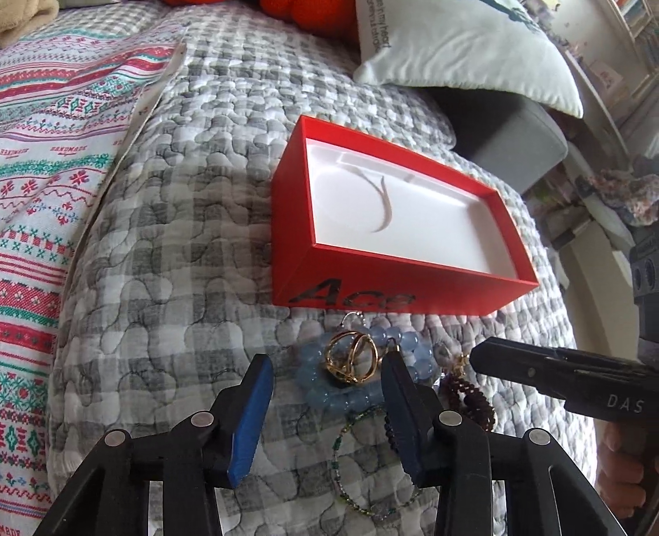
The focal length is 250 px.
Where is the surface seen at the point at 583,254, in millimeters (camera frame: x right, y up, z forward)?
(1200, 111, 1072)

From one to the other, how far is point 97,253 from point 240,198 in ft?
0.319

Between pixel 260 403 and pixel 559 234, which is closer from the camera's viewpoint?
pixel 260 403

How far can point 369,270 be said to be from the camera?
0.138 m

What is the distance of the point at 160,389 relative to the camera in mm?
116

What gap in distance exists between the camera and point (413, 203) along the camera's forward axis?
0.196 meters

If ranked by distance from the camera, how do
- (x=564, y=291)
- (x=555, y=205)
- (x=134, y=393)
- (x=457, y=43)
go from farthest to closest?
(x=555, y=205) > (x=564, y=291) > (x=457, y=43) > (x=134, y=393)

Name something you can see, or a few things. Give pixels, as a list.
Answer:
- pale blue bead bracelet (358, 398)

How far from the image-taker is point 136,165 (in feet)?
0.557

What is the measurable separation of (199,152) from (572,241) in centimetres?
156.2

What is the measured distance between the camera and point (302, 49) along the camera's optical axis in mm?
381

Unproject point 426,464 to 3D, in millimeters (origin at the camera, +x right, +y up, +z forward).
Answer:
(24, -46, 63)

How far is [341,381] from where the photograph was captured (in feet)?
0.479

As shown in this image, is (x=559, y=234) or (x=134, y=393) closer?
(x=134, y=393)

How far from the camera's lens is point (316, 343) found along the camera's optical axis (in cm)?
15.8

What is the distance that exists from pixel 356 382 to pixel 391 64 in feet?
1.369

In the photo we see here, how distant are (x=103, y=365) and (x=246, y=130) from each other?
19.2cm

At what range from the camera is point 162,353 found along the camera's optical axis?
0.405 feet
